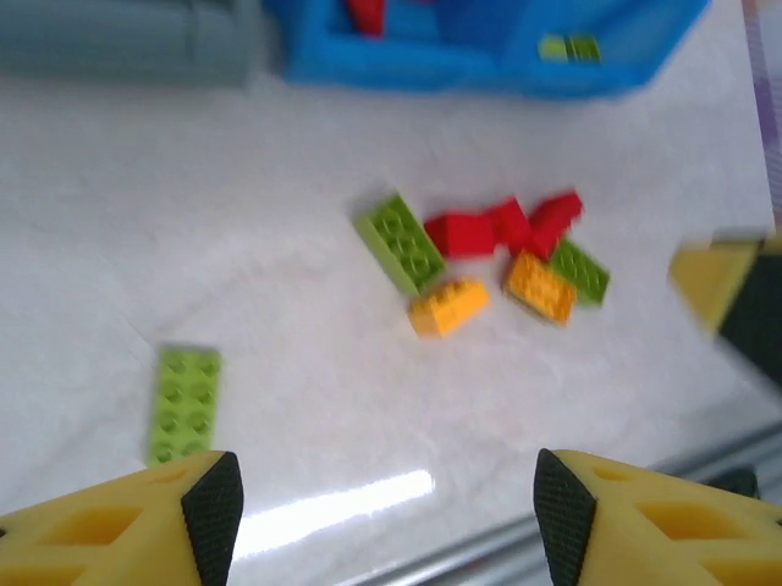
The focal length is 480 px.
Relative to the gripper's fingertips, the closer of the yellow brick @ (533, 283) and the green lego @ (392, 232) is the green lego.
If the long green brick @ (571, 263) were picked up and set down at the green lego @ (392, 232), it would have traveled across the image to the left.
